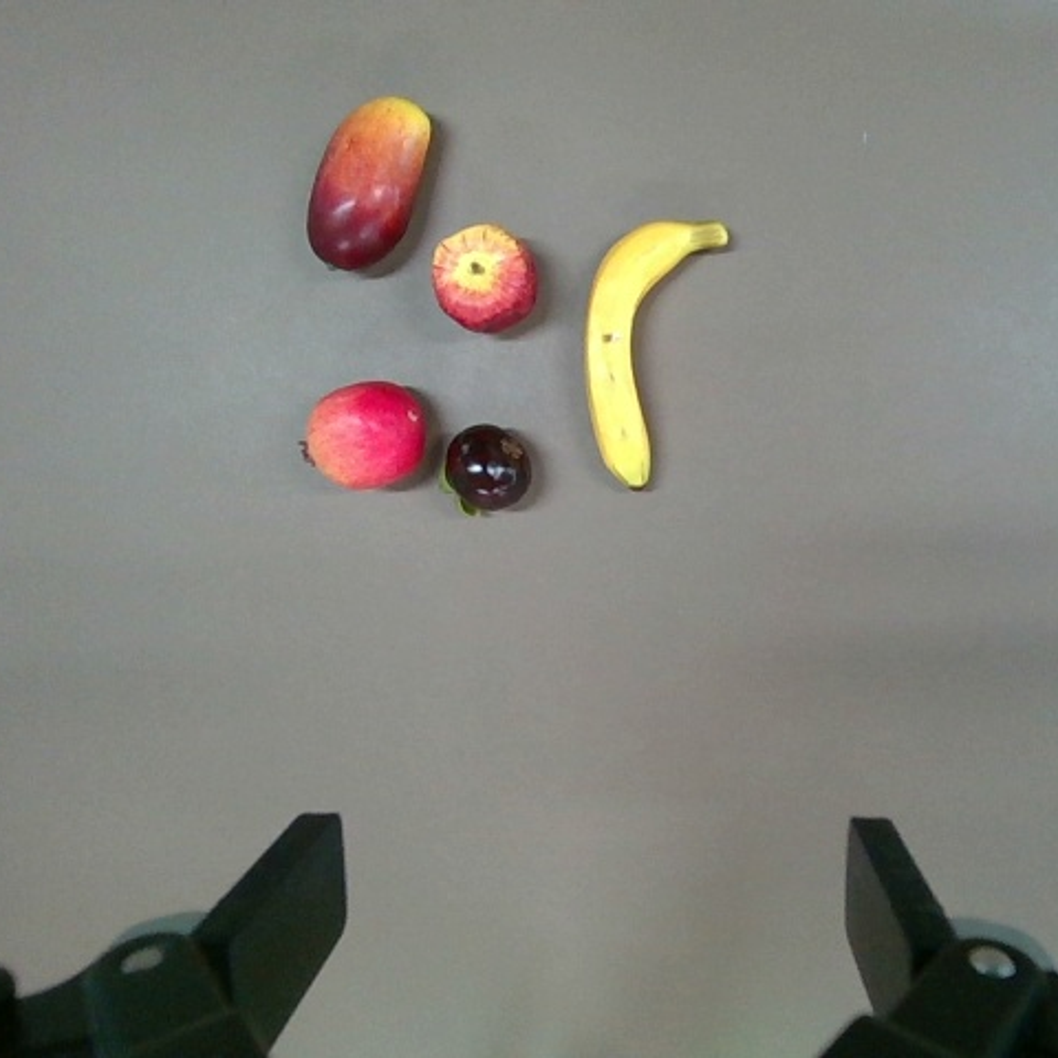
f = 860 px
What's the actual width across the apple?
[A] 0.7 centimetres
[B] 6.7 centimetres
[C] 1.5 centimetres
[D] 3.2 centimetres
B
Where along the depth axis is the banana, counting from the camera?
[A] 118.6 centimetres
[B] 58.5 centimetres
B
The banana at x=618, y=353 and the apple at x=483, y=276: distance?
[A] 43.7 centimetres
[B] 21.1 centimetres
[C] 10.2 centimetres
C
